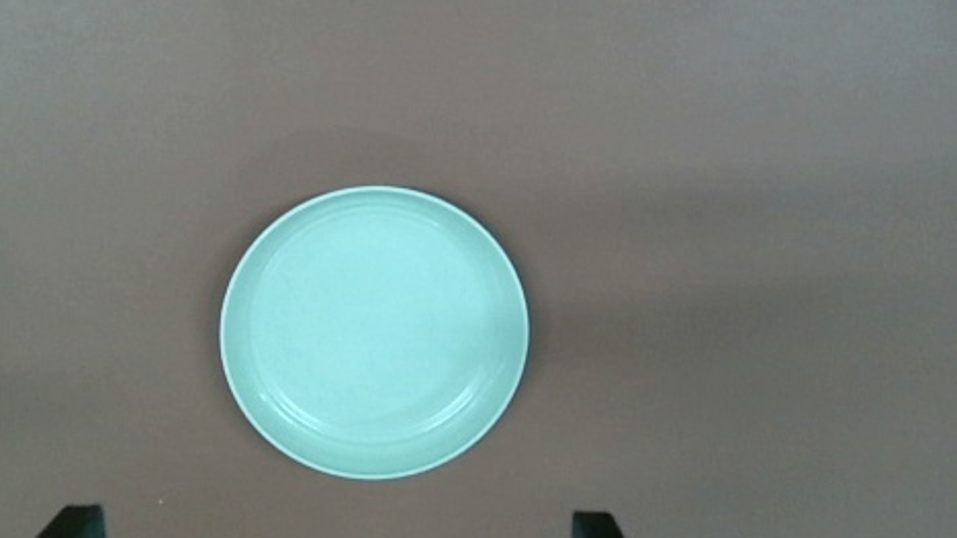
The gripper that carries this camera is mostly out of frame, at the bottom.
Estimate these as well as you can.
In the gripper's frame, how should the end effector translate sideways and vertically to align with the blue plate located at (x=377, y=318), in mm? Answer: Right: 1 mm / down: 34 mm.
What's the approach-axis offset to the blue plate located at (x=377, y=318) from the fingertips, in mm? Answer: 363 mm.
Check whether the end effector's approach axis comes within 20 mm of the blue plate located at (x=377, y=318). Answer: Nope.
